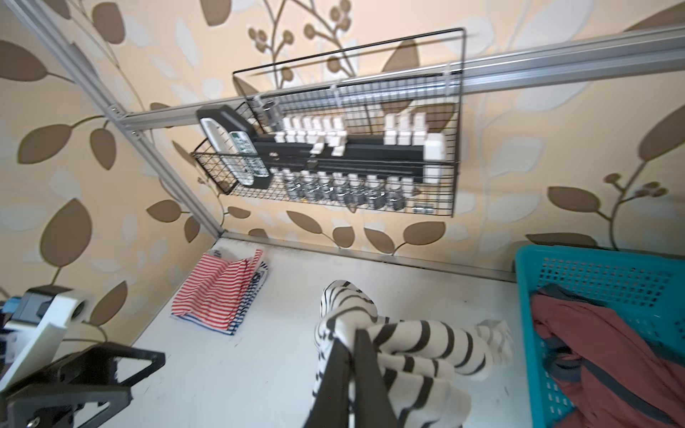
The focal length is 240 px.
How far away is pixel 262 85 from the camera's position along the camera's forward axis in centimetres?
44.4

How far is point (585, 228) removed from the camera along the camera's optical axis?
0.42 meters

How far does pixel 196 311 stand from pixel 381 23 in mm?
715

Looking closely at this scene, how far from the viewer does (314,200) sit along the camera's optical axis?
351 millimetres

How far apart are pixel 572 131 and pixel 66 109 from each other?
1.02m

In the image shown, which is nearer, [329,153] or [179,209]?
[329,153]

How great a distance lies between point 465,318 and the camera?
1.598ft

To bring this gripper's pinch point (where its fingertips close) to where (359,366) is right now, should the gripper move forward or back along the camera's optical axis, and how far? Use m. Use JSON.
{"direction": "back", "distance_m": 0.022}

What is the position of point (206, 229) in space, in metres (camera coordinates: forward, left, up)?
(0.902, 0.543, -0.076)

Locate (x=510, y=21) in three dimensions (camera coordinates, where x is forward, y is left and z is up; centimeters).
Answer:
(27.8, -18.5, 20.3)

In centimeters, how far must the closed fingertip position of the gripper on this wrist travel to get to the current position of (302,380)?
49.0

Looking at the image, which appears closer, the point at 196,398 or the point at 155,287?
the point at 196,398

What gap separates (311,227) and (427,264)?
336 millimetres

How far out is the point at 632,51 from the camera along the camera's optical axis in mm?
253

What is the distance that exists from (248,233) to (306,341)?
47.1 cm

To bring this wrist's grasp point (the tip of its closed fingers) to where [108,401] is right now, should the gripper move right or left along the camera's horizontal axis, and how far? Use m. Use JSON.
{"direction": "left", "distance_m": 0.237}

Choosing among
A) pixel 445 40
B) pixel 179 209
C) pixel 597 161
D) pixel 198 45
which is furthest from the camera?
pixel 179 209

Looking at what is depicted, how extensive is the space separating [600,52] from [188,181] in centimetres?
94.6

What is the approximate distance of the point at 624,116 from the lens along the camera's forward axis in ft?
0.98

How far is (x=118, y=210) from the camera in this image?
66.7 centimetres

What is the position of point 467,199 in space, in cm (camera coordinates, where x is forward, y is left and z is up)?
(46.0, -22.5, 1.6)

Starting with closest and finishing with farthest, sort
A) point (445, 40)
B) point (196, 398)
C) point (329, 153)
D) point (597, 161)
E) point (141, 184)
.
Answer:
point (329, 153)
point (445, 40)
point (597, 161)
point (196, 398)
point (141, 184)

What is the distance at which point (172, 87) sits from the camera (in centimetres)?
52.5

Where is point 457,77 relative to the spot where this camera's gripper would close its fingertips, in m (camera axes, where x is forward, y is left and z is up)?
(0.222, -0.143, 0.213)

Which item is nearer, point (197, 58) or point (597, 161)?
point (597, 161)

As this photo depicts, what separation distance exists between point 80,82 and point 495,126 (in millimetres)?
915

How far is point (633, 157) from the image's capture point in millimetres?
325
